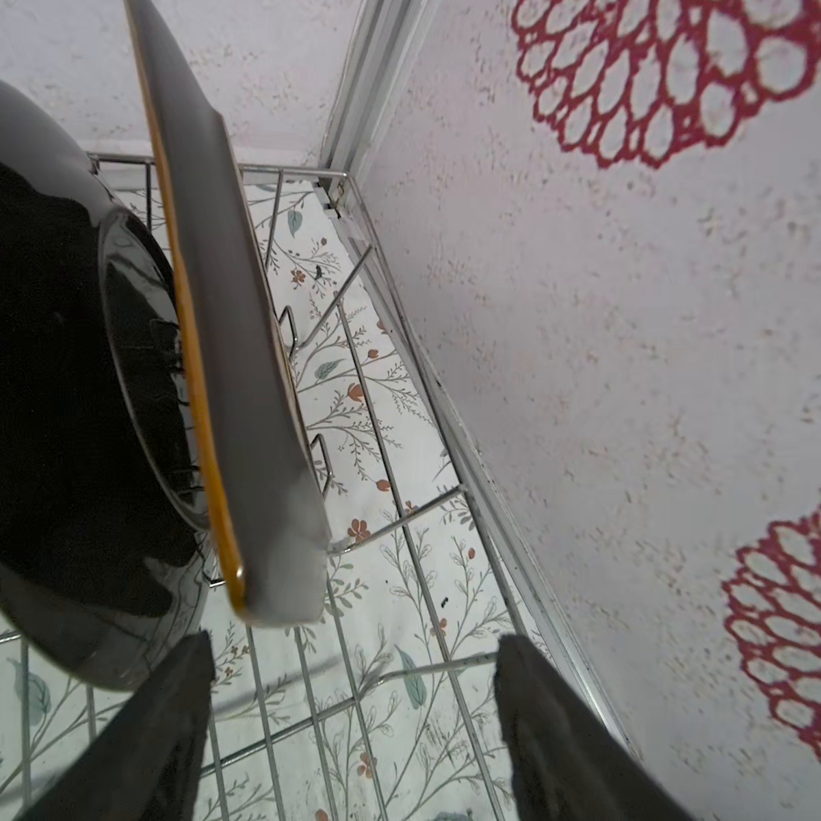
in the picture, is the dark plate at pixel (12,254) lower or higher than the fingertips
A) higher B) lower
A
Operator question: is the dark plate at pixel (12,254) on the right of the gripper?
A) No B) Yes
A
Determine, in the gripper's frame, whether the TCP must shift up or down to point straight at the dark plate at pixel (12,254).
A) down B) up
B
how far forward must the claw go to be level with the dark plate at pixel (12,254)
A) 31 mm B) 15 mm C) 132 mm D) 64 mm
D
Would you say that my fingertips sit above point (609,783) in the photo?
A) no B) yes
B
